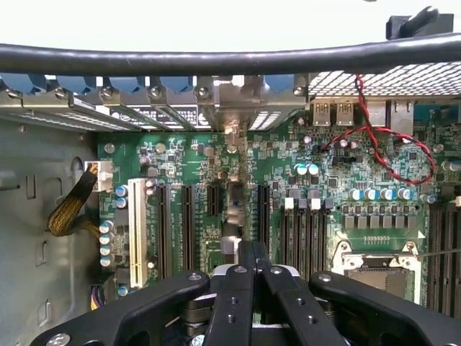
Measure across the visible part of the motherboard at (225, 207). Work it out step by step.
Actual size ~ 28.1 cm
Endpoints: (100, 207), (454, 207)
Size in the image = 454 - 100 = 354 px
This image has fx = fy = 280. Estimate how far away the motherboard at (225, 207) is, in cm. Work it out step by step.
Depth = focal length * actual size / size in the image = 280 * 28.1 / 354 = 22.2 cm
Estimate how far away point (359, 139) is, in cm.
22.9
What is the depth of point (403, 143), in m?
0.22
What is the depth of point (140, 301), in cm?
8.9
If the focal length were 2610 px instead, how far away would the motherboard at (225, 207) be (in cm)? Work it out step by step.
Depth = focal length * actual size / size in the image = 2610 * 28.1 / 354 = 207.2 cm
